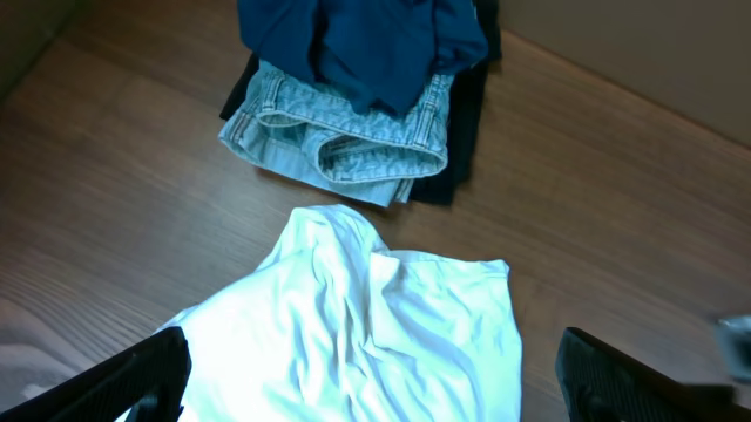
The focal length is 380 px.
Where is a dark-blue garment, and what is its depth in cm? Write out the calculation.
Location: (369, 46)
Endpoints: (261, 56), (485, 56)
Size in the image = 485 − 261 = 224 px
True size ≈ 22.6 cm
Depth = focal length × true size ÷ size in the image = 380 × 22.6 ÷ 224 = 38.3 cm
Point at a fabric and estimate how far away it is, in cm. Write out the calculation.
Location: (358, 154)
Endpoints: (225, 126), (445, 142)
Size in the image = √((445 − 225)² + (142 − 126)²) = 221 px
True size ≈ 21.5 cm
Depth = focal length × true size ÷ size in the image = 380 × 21.5 ÷ 221 = 37.0 cm
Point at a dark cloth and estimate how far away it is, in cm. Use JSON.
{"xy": [434, 188], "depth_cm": 42.4}
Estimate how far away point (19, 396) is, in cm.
36.9
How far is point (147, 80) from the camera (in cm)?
44.6
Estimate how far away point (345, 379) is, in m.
0.357
